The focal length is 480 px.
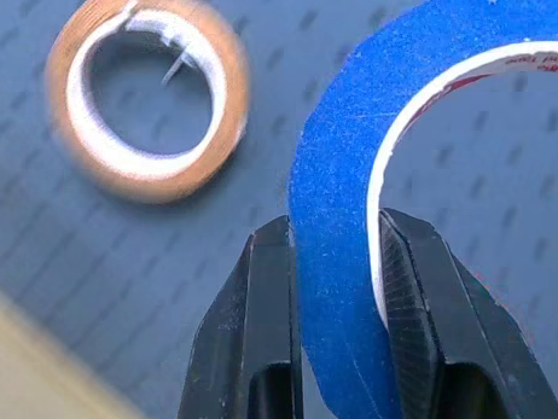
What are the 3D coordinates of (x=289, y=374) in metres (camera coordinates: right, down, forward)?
(0.001, 0.021, 0.063)

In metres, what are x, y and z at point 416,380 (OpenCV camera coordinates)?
(0.020, 0.025, 0.069)

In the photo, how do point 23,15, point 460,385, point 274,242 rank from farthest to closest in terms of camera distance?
point 23,15, point 274,242, point 460,385

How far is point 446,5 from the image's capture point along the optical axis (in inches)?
3.98

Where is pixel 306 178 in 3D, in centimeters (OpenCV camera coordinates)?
(0.6, -0.6, 9.8)

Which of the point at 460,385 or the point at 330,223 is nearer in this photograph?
the point at 460,385

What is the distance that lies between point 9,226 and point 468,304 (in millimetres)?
233

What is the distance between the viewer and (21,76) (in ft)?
0.71

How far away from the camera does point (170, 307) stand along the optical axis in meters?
0.23

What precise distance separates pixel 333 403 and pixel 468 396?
0.03m

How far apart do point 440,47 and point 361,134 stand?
0.03 meters

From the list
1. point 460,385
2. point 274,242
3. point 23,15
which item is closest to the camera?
point 460,385

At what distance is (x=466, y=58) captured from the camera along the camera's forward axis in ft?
0.32

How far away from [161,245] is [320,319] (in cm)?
15.0

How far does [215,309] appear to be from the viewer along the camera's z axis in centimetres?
7.3

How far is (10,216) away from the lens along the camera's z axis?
0.770ft

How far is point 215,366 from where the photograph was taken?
0.07m

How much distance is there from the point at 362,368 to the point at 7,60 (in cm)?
21.3

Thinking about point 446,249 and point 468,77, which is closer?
point 446,249

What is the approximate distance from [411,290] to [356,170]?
31mm

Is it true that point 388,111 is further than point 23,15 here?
No

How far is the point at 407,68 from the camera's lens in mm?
98

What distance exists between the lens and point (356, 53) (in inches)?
4.03
